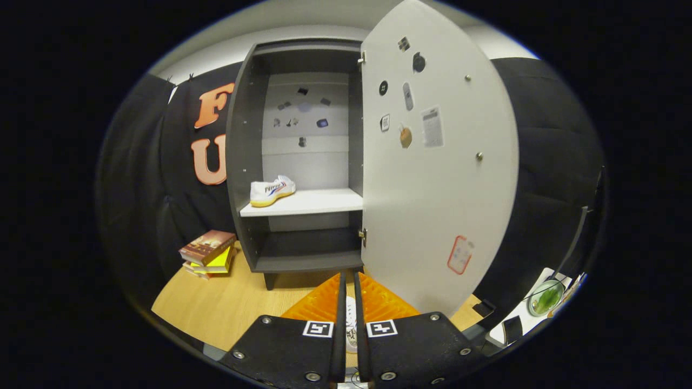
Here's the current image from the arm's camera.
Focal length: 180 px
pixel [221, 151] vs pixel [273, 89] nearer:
pixel [273, 89]
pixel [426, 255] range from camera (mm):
216
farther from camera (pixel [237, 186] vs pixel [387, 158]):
pixel [237, 186]
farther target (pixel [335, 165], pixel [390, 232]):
pixel [335, 165]
